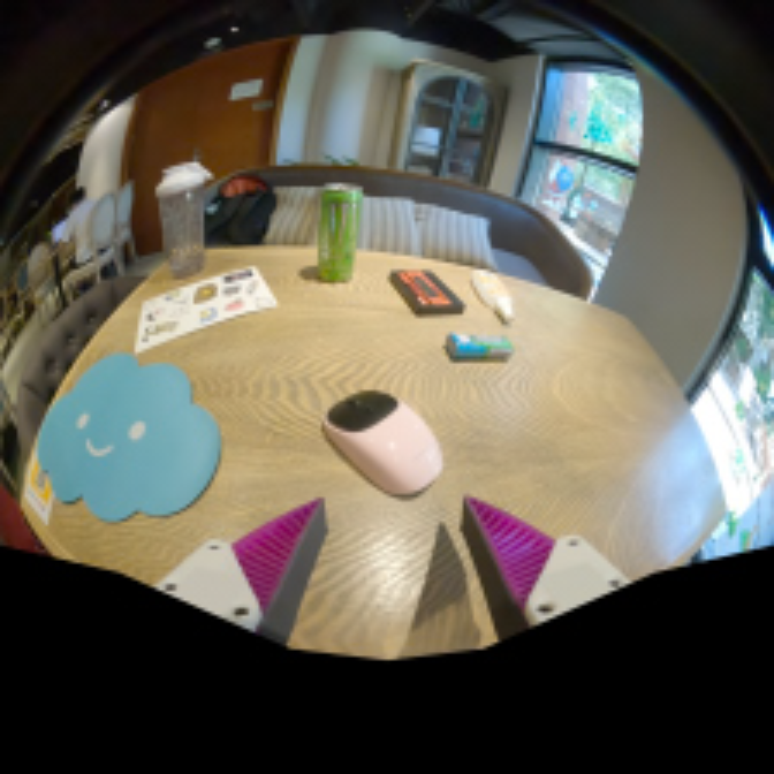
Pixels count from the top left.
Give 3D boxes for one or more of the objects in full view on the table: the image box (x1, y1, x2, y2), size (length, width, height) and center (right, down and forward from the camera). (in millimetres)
- pink computer mouse: [325, 390, 442, 494]; [95, 59, 29]; [-2, 46, 239] mm

